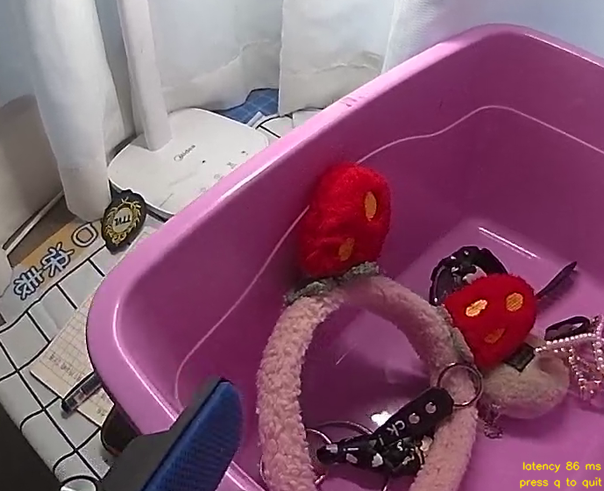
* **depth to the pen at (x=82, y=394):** 381 mm
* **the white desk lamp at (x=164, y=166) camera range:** 520 mm
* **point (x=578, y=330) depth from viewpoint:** 343 mm
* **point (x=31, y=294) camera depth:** 452 mm
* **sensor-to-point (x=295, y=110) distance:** 570 mm
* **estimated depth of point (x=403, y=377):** 372 mm
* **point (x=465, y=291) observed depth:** 334 mm
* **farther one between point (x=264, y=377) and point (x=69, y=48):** point (x=69, y=48)
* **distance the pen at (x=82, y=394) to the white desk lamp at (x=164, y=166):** 236 mm
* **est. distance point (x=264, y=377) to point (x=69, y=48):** 299 mm
